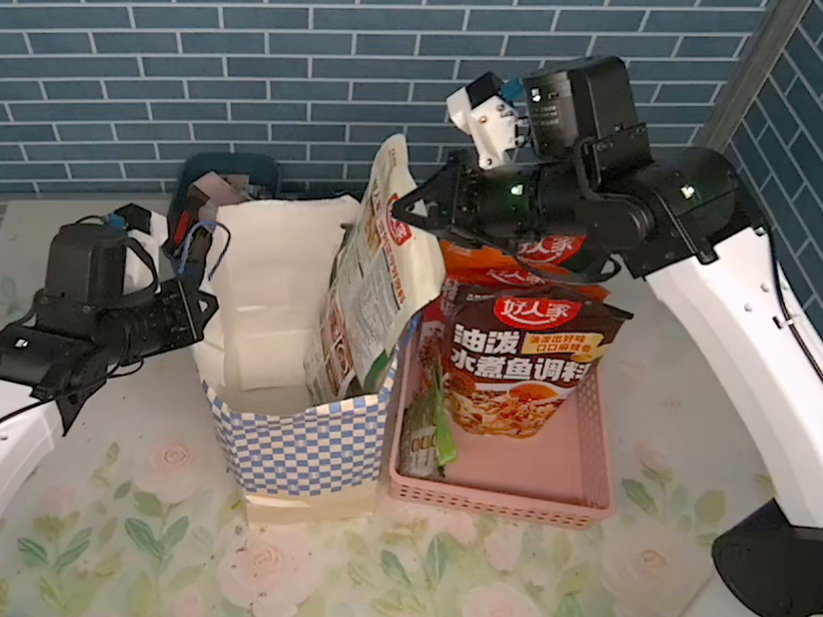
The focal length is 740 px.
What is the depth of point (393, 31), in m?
1.023
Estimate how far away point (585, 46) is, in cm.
106.1
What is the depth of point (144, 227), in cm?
73.0
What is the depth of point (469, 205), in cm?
59.3
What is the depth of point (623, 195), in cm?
47.2
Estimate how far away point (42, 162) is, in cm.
121.7
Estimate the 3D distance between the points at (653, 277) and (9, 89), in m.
0.964
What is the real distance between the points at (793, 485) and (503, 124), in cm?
33.3
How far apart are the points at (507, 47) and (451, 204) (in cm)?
58.0
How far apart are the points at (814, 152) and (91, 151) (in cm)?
104.6
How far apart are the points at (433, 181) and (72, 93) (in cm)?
69.2
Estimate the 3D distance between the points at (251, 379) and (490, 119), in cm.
53.6
